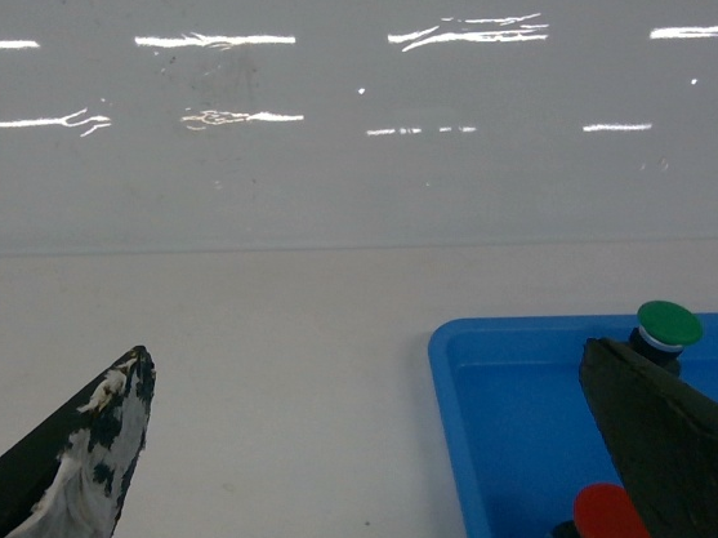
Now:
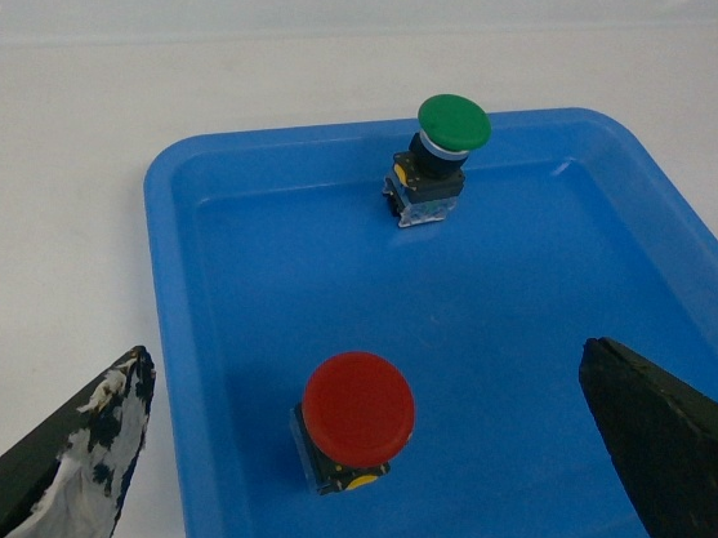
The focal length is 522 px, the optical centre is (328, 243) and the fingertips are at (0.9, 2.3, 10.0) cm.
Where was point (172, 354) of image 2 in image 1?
[460, 475]
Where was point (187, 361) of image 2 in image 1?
[471, 483]
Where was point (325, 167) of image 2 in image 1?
[555, 348]
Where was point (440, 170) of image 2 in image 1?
[658, 359]
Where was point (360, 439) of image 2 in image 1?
out of view
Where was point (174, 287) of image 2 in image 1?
[456, 426]
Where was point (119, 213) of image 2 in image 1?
[403, 369]
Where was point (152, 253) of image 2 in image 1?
[438, 399]
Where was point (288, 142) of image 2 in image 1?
[527, 327]
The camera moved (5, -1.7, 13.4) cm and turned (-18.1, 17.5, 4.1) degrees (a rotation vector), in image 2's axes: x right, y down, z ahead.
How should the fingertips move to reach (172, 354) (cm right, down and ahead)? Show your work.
Same point in image 1: (460, 475)
Lens distortion: small
With the camera's turn undone = (460, 475) rotated by (18.1, -17.5, -4.1) degrees = (302, 288)
Disparity in x = 302 − 172 = 130 px
Pixels from centre = 302 − 328 = -26 px
Depth = (focal length × move right − pixels from centre × move ahead) / disparity = (522 × 5 − (-26) × 13.4) / 130 = (2610 − (-348.4)) / 130 = 2958.4 / 130 = 22.8 cm
Right of the camera = (x − centre x) × depth / focal length = (172 − 328) × 22.8 / 522 = -6.8 cm
Down from the camera = (y − centre y) × depth / focal length = (354 − 243) × 22.8 / 522 = 4.8 cm
From the fingertips = (right, down, depth) − fingertips = (-6.8, 4.8, 22.8) − (0.9, 2.3, 10.0) = (-7.7, 2.5, 12.8) cm
Between the fingers? no
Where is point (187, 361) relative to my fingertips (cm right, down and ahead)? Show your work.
Same point in image 1: (471, 483)
Lens distortion: small
With the camera's turn undone = (471, 483) rotated by (18.1, -17.5, -4.1) degrees = (311, 294)
Disparity in x = 311 − 187 = 124 px
Pixels from centre = 311 − 328 = -17 px
Depth = (focal length × move right − pixels from centre × move ahead) / disparity = (522 × 5 − (-17) × 13.4) / 124 = (2610 − (-227.8)) / 124 = 2837.8 / 124 = 22.9 cm
Right of the camera = (x − centre x) × depth / focal length = (187 − 328) × 22.9 / 522 = -6.2 cm
Down from the camera = (y − centre y) × depth / focal length = (361 − 243) × 22.9 / 522 = 5.2 cm
From the fingertips = (right, down, depth) − fingertips = (-6.2, 5.2, 22.9) − (0.9, 2.3, 10.0) = (-7.1, 2.9, 12.9) cm
Between the fingers? no
